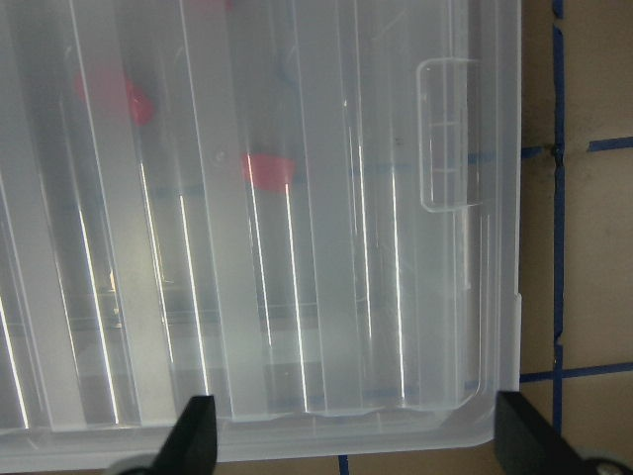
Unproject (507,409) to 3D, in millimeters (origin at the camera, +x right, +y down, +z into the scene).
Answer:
(55, 51, 134)

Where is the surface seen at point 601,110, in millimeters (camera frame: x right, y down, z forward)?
(264, -118, 431)

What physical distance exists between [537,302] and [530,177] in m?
0.13

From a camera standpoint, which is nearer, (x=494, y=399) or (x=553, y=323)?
(x=494, y=399)

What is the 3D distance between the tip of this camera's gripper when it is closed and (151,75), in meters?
0.30

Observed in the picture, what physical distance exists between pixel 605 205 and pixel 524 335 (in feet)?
0.50

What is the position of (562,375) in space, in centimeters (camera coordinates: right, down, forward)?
(25.5, 15.0, 48.5)

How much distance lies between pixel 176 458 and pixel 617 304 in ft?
1.62

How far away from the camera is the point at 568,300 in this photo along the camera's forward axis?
46.8 cm

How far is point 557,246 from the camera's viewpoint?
1.499ft

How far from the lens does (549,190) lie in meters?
0.45

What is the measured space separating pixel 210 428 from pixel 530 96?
414 millimetres

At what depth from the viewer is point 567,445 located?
0.11m

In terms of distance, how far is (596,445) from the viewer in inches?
19.84

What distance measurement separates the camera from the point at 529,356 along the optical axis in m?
0.48

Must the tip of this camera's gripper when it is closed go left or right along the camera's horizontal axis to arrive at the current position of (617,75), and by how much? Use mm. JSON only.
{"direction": "right", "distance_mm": 265}

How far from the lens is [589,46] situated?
0.42m

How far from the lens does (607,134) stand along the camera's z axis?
1.428ft

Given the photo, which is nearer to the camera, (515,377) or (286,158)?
(515,377)

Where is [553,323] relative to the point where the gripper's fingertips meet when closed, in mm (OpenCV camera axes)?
(228, 32, 313)

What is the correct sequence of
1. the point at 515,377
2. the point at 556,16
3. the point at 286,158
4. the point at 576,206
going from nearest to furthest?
the point at 515,377
the point at 286,158
the point at 556,16
the point at 576,206

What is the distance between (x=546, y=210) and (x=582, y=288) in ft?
0.30

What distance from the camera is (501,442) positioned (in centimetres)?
14.1

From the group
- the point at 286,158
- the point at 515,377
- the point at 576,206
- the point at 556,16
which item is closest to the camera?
the point at 515,377

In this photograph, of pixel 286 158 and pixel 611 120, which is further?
pixel 611 120

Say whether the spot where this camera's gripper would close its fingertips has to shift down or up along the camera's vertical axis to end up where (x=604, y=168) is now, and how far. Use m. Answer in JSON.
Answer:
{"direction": "up", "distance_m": 0.124}

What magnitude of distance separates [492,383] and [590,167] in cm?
25.6
